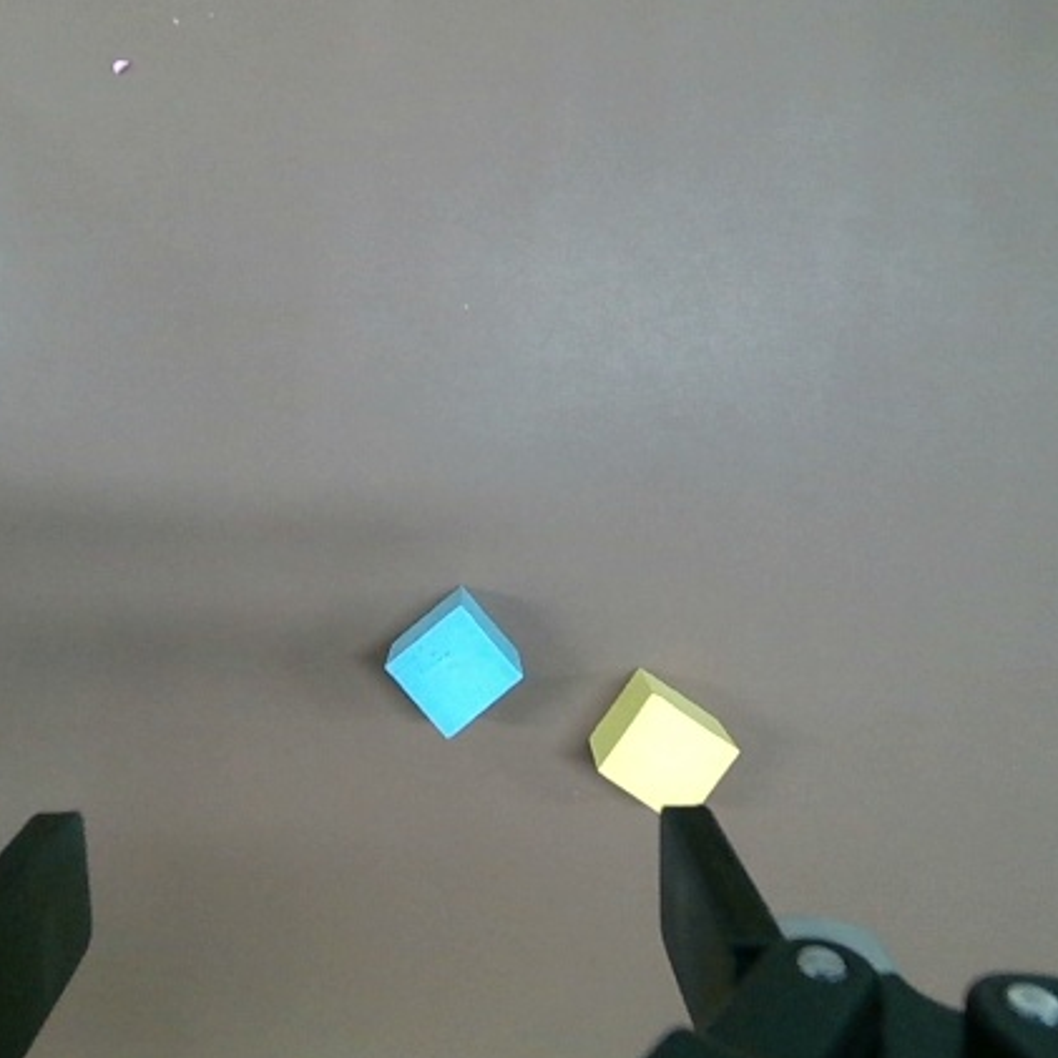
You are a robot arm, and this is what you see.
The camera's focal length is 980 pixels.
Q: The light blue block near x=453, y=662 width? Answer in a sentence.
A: The breadth of the light blue block near x=453, y=662 is about 0.07 metres.
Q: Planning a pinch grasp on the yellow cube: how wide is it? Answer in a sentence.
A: Edge to edge, the yellow cube spans 0.08 metres.
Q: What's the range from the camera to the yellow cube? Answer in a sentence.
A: The range from the camera to the yellow cube is 0.58 metres.
